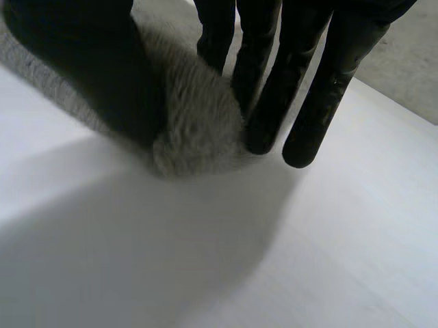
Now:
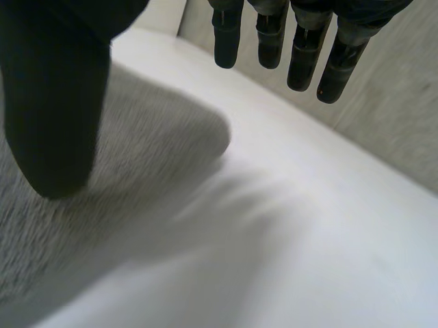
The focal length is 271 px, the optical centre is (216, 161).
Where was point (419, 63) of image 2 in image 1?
out of view
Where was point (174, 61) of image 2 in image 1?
out of view
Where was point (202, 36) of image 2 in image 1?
out of view
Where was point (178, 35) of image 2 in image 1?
out of view
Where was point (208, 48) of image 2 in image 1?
out of view
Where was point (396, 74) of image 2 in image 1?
out of view
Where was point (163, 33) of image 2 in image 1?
out of view
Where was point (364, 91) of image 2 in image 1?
out of view
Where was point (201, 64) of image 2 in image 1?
out of view
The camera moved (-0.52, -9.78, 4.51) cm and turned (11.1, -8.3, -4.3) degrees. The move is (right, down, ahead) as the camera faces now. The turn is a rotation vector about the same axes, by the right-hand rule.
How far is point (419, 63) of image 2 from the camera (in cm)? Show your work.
Same point in image 1: out of view, so can't triangulate
Depth: about 47.2 cm
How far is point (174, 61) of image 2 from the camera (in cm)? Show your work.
Same point in image 1: out of view, so can't triangulate
Depth: about 60.0 cm
